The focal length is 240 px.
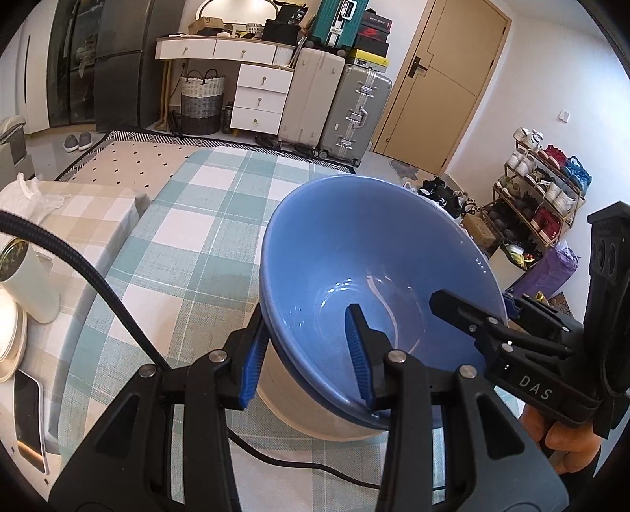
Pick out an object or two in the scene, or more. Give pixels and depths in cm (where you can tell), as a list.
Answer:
- blue bowl (378,252): 20.1 cm
- black cable (99,292)
- beige bowl (311,414)
- white cylinder can (28,284)
- phone (30,422)

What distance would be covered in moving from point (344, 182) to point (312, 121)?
2085 mm

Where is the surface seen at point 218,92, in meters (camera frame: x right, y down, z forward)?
(-0.791, -1.393, 1.714)

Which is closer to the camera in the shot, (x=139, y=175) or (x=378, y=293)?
(x=378, y=293)

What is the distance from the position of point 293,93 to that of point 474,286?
2108 mm

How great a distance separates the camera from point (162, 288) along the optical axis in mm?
338

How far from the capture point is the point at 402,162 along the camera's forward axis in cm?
289.4

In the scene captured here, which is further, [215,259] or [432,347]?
[215,259]

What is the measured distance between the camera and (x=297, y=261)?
16.5 centimetres

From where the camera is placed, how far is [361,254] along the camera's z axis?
0.659 feet

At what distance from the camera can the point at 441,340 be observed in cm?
16.0

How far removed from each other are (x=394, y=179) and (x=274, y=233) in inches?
97.40

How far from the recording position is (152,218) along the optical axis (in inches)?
16.91

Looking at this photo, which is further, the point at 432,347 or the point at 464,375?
the point at 432,347

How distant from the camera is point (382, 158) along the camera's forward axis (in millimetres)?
2715

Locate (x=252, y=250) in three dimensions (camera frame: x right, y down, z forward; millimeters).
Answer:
(-104, 3, 447)

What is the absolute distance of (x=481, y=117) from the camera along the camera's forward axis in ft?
7.54

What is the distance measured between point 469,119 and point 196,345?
360.5 centimetres
